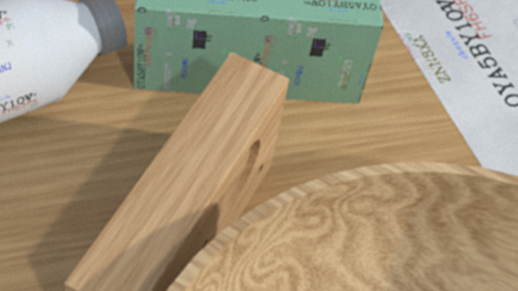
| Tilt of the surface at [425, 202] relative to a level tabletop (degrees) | 78° |
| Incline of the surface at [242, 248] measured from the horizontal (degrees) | 82° |
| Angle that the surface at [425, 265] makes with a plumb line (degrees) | 35° |
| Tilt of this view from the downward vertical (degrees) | 35° |
